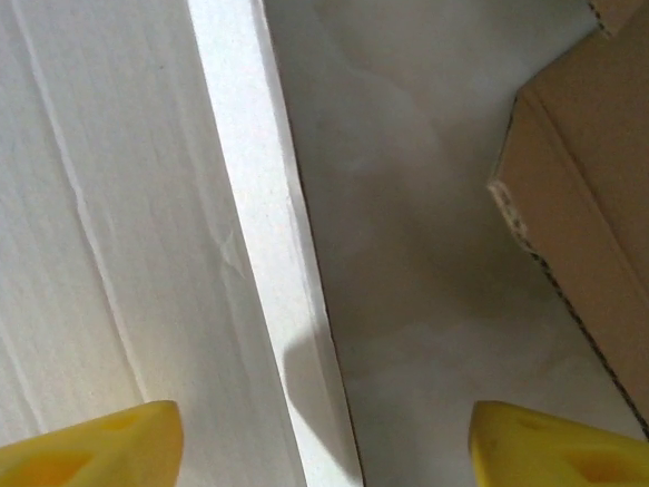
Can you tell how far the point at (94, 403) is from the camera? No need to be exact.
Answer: approx. 10 cm
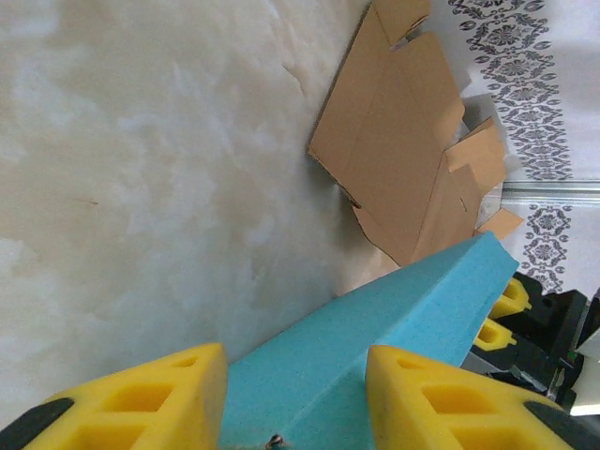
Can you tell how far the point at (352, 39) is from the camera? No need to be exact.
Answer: approx. 29 cm
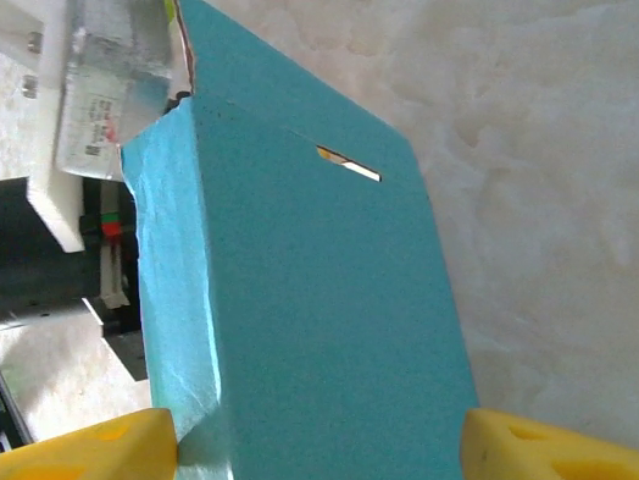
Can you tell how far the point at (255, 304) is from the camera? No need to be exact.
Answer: approx. 9 cm
